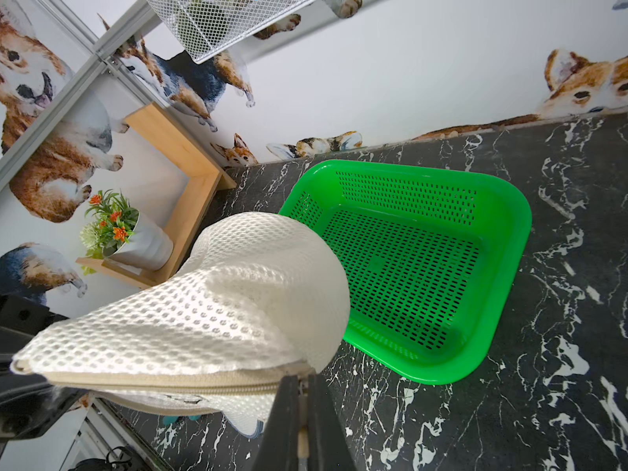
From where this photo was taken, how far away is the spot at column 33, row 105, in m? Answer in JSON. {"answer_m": 0.560}
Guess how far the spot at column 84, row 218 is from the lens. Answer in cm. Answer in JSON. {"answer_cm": 64.1}
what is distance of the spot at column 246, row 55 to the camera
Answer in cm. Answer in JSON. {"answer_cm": 56.2}
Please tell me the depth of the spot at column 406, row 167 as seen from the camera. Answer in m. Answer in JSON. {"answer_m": 0.437}
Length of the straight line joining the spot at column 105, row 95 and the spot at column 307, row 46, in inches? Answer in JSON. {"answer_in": 21.8}
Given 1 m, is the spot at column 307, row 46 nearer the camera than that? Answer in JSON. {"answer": true}
